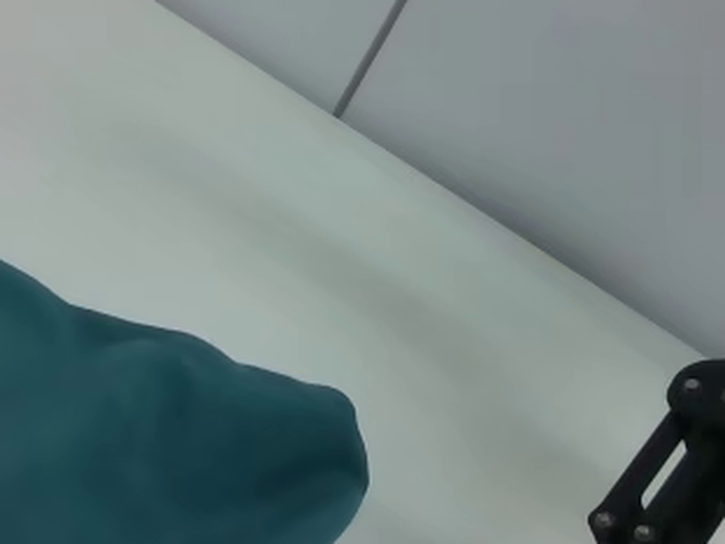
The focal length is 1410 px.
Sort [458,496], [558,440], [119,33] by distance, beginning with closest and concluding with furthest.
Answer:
[458,496], [558,440], [119,33]

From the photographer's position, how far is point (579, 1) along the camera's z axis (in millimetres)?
774

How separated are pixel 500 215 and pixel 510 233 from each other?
2.0 centimetres

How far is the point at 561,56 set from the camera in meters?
0.78

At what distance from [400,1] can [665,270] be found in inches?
8.23

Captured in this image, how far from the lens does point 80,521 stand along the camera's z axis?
0.31 metres

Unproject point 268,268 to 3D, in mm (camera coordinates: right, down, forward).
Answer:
(-40, -2, 596)

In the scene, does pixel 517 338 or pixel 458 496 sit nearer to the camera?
pixel 458 496

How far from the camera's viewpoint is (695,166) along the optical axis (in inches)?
30.67

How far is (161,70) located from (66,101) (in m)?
0.11

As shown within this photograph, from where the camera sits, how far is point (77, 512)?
31.1 centimetres

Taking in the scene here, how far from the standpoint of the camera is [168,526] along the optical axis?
1.096 ft

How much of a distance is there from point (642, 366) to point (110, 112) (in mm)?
293

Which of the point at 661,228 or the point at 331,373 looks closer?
the point at 331,373

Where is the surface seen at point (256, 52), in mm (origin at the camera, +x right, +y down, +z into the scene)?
(-62, -129, 831)

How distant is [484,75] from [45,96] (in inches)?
10.68

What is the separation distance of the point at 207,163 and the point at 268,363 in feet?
0.54

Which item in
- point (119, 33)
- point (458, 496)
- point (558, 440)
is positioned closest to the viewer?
point (458, 496)

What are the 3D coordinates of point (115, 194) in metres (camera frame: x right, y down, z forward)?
(-0.102, -0.032, 0.578)

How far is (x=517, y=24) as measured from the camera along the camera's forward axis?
787mm

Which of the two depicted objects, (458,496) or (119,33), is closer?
(458,496)

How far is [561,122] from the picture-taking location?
31.22 inches

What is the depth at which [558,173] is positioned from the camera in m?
0.80
